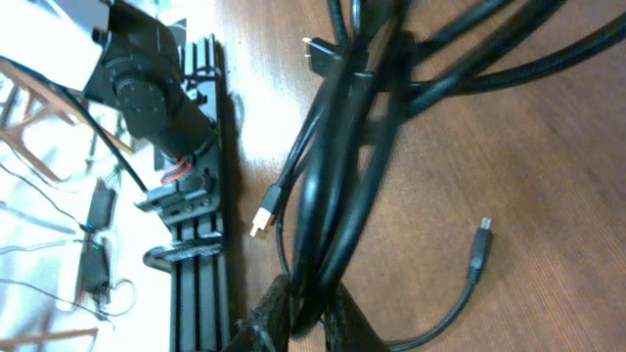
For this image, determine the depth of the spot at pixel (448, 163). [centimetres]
29.9 centimetres
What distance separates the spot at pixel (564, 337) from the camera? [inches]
8.6 inches
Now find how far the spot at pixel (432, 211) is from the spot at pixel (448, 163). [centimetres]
5.1 centimetres
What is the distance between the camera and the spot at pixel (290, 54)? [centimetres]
43.0 centimetres
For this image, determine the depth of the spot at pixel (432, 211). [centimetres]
28.3 centimetres
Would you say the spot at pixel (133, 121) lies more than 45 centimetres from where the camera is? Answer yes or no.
No
